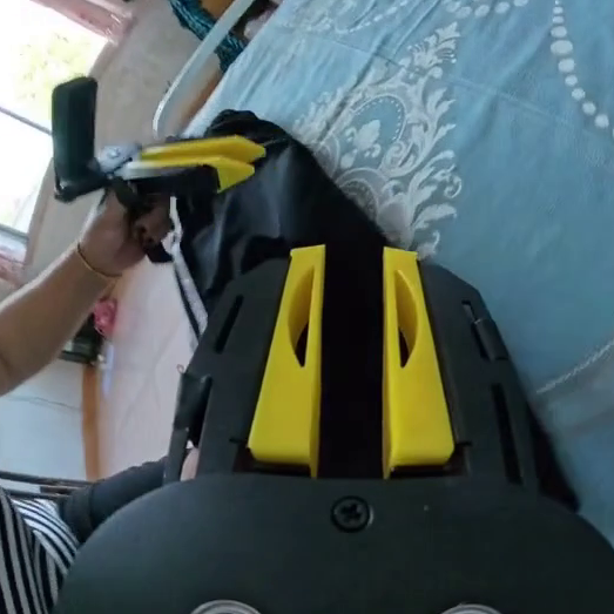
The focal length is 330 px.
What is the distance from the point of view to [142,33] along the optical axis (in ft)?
6.117

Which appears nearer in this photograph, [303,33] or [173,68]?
[303,33]

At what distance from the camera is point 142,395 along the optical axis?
2335 millimetres

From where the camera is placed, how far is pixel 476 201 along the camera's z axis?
213 mm

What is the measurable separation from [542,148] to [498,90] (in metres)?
0.076

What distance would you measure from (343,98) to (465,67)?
16.7cm

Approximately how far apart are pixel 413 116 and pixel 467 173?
3.82 inches

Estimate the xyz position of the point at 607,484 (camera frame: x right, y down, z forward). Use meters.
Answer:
(0.159, 0.107, 0.119)

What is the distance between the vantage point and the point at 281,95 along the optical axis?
0.474 meters

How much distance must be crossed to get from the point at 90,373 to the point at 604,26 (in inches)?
177.32

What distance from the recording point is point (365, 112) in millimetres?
322

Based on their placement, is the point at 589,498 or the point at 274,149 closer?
the point at 589,498

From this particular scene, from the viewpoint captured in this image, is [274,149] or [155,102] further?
[155,102]

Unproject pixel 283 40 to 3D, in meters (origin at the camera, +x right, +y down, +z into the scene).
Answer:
(-0.067, -0.541, 0.538)

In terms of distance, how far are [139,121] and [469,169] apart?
10.253 ft

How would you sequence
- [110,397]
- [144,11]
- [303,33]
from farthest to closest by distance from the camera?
[110,397] → [144,11] → [303,33]

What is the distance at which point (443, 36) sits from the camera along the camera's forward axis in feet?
0.833

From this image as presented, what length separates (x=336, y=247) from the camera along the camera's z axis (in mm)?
257

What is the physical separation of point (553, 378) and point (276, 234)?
26.0 centimetres

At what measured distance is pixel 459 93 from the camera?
23.3 cm

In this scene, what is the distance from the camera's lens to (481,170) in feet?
0.695

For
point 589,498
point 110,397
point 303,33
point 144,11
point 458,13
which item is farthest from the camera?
point 110,397

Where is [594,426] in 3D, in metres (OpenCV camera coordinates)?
(0.155, 0.074, 0.133)
